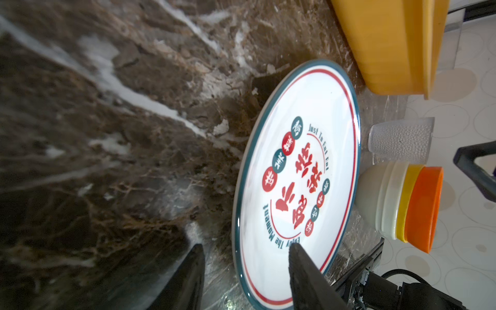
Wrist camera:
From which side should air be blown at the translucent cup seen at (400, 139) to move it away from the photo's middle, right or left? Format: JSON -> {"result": "left"}
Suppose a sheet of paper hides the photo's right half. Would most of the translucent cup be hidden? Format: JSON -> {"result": "yes"}
